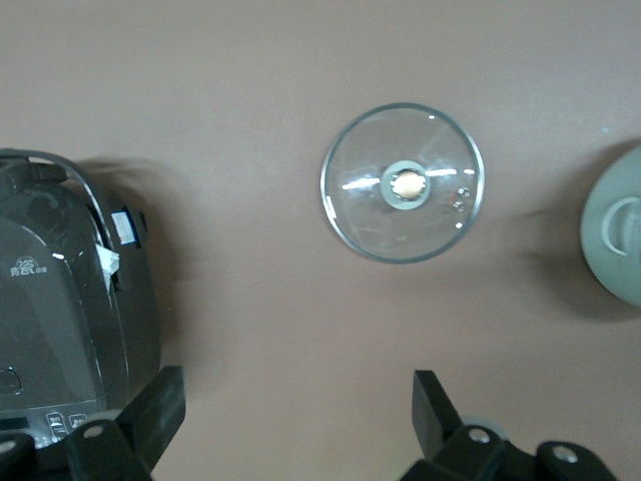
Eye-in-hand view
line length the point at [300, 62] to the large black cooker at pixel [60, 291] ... 0.438 m
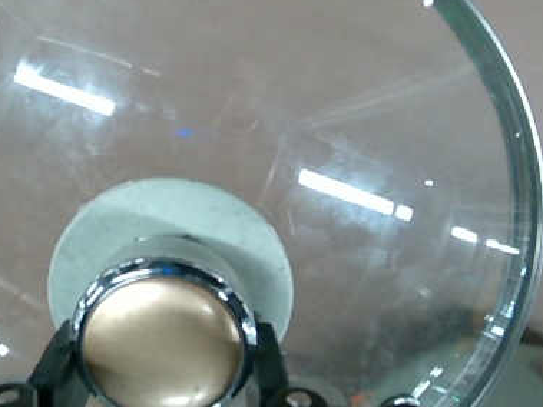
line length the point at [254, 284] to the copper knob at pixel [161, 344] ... 0.040 m
